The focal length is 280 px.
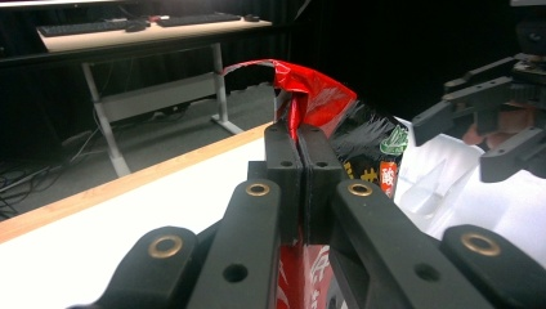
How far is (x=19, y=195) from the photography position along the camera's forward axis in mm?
1416

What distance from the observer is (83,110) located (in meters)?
1.738

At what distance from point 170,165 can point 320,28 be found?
43.40 inches

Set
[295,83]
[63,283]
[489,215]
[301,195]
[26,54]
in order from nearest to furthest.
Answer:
[301,195]
[295,83]
[63,283]
[489,215]
[26,54]

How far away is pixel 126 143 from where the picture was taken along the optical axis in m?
1.837

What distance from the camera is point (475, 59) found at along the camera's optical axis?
786 mm

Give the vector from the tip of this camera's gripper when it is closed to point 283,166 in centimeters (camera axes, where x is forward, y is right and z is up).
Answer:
(-2.4, -0.1, -0.8)

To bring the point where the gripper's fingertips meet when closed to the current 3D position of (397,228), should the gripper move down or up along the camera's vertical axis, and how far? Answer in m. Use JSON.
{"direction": "down", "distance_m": 0.021}

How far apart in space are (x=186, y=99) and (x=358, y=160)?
186.2cm

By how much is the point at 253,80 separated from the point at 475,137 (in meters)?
2.525

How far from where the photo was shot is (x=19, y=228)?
39.4cm

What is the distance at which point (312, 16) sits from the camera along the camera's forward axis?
1373mm

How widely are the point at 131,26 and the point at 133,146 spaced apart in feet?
2.655

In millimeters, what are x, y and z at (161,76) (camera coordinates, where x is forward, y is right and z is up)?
(1923, -770, 540)

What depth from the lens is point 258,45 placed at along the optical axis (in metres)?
2.466

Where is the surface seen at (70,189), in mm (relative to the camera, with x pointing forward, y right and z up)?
(1452, -1063, -184)

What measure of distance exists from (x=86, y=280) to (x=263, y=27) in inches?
50.74

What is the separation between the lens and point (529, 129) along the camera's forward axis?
17.9 centimetres

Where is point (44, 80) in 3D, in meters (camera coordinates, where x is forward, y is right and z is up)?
(1.552, -1.281, 0.417)

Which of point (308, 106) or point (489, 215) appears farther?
point (489, 215)

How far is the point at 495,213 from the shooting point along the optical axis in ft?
1.322

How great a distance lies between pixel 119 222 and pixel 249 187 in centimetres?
37.7

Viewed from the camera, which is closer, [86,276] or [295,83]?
[295,83]

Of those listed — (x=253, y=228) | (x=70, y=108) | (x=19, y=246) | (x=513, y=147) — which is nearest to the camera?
(x=253, y=228)

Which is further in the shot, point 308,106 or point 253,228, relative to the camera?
point 308,106

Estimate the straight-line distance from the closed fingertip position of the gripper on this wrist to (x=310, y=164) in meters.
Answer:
0.025

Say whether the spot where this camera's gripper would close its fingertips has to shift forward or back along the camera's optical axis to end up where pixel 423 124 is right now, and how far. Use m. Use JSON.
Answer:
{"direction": "forward", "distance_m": 0.121}
